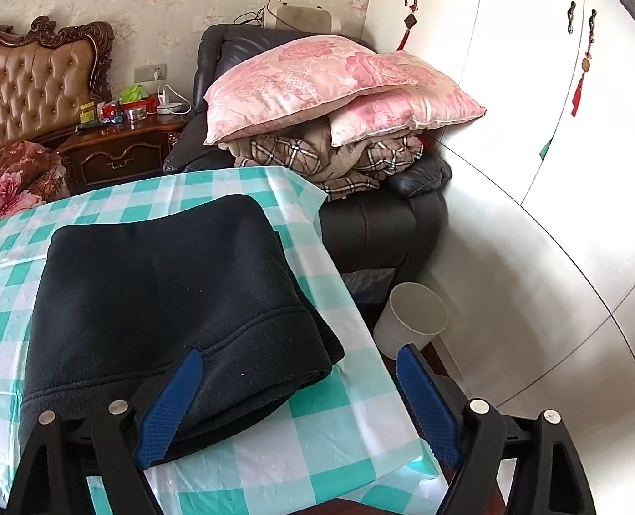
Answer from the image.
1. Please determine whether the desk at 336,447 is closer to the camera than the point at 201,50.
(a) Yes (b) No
(a) Yes
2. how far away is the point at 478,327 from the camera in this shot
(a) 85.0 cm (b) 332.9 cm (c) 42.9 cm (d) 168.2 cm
(a) 85.0 cm
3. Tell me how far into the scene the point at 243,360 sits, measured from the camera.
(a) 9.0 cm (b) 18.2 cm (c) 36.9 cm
(b) 18.2 cm
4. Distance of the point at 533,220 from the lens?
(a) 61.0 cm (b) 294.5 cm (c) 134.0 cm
(a) 61.0 cm
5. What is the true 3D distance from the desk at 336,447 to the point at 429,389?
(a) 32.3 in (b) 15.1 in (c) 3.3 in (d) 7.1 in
(d) 7.1 in
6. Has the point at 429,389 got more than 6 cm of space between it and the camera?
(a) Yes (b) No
(a) Yes
